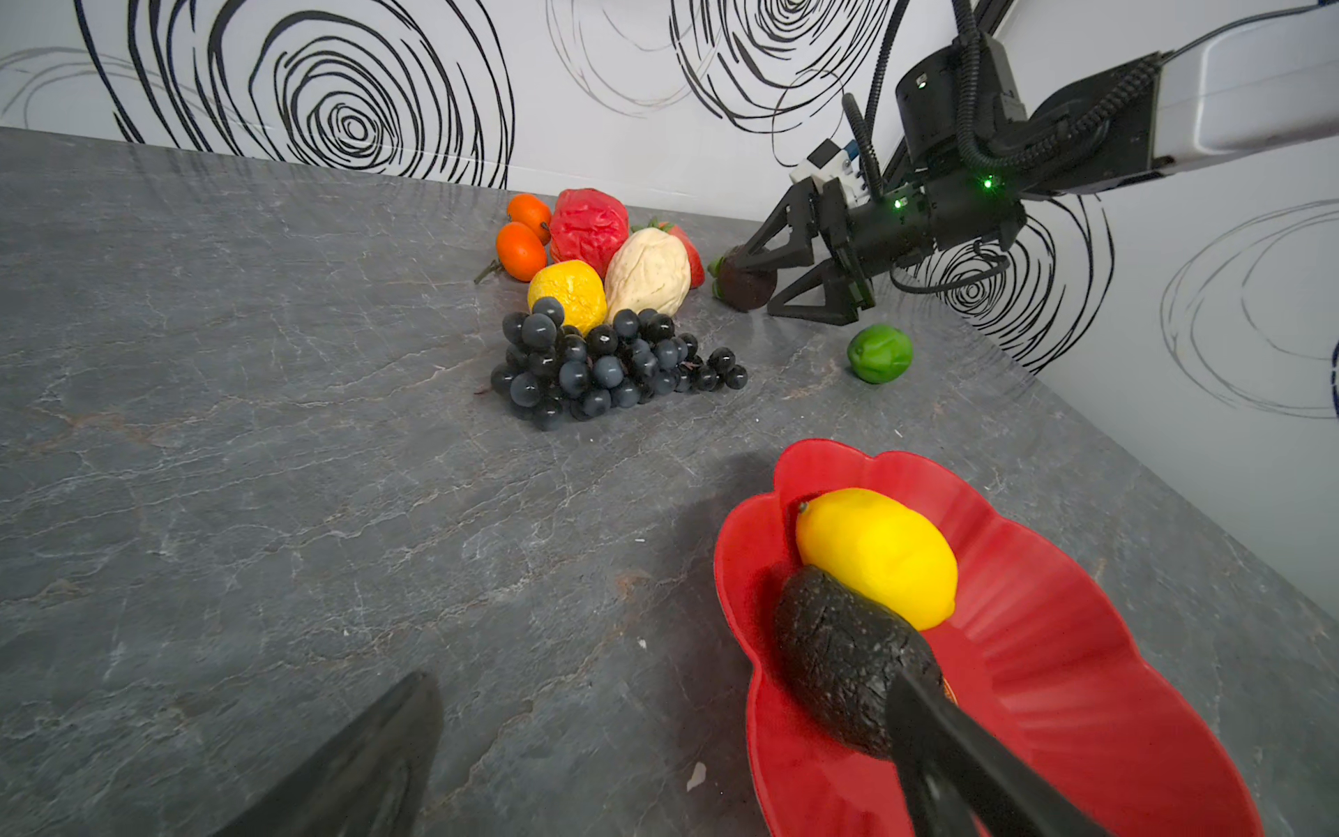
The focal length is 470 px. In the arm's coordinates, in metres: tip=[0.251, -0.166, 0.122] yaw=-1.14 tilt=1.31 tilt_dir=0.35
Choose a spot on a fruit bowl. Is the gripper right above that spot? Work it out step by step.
Fruit bowl: at (1048, 672)
Spot straight below the gripper: (568, 812)
Offset right in the image: about 0.257 m
Offset up in the image: about 0.069 m
Image right, in the arm's axes = (cos(yaw), sin(yaw)) = (cos(-1.14), sin(-1.14)) = (0.418, -0.909)
Image up, in the arm's axes = (-sin(yaw), cos(yaw)) = (0.909, 0.418)
Move = offset right * image right + offset up * image up = 0.257 * (0.418, -0.909) + 0.069 * (0.909, 0.418) = (0.170, -0.205) m
Target = tip + move = (0.251, -0.166) + (0.170, -0.205) = (0.421, -0.371) m
Distance to move = sqrt(0.170^2 + (-0.205)^2) = 0.266 m
Lined up (within 0.02 m)? 0.266 >= 0.02, so no
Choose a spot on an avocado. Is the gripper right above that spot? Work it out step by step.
Avocado: at (848, 643)
Spot straight below the gripper: (568, 812)
Offset right in the image: about 0.101 m
Offset up in the image: about 0.049 m
Image right, in the arm's axes = (cos(yaw), sin(yaw)) = (cos(-1.14), sin(-1.14)) = (0.418, -0.909)
Image up, in the arm's axes = (-sin(yaw), cos(yaw)) = (0.909, 0.418)
Move = offset right * image right + offset up * image up = 0.101 * (0.418, -0.909) + 0.049 * (0.909, 0.418) = (0.087, -0.071) m
Target = tip + move = (0.251, -0.166) + (0.087, -0.071) = (0.338, -0.237) m
Distance to move = sqrt(0.087^2 + (-0.071)^2) = 0.112 m
Lined up (within 0.02 m)? 0.112 >= 0.02, so no
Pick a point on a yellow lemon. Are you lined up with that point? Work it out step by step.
Yellow lemon: at (862, 536)
Spot straight below the gripper: (568, 812)
Offset right in the image: about 0.121 m
Offset up in the image: about 0.100 m
Image right, in the arm's axes = (cos(yaw), sin(yaw)) = (cos(-1.14), sin(-1.14)) = (0.418, -0.909)
Image up, in the arm's axes = (-sin(yaw), cos(yaw)) = (0.909, 0.418)
Move = offset right * image right + offset up * image up = 0.121 * (0.418, -0.909) + 0.100 * (0.909, 0.418) = (0.141, -0.068) m
Target = tip + move = (0.251, -0.166) + (0.141, -0.068) = (0.392, -0.234) m
Distance to move = sqrt(0.141^2 + (-0.068)^2) = 0.157 m
Lined up (within 0.02 m)? 0.157 >= 0.02, so no
